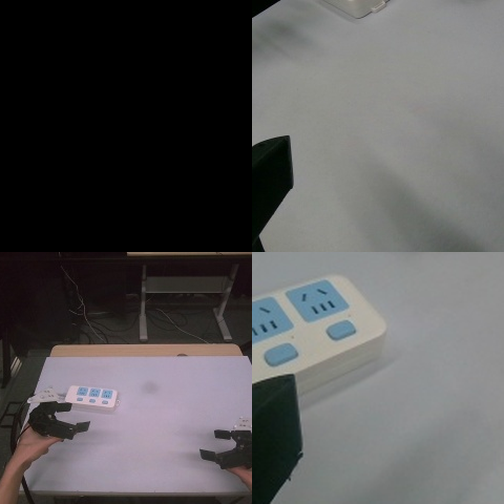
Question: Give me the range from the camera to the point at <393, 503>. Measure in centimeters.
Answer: 20.3cm.

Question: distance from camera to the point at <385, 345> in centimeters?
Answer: 26.8cm.

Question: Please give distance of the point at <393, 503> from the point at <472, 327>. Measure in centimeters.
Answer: 16.6cm.

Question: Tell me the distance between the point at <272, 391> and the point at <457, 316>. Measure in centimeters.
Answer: 24.0cm.

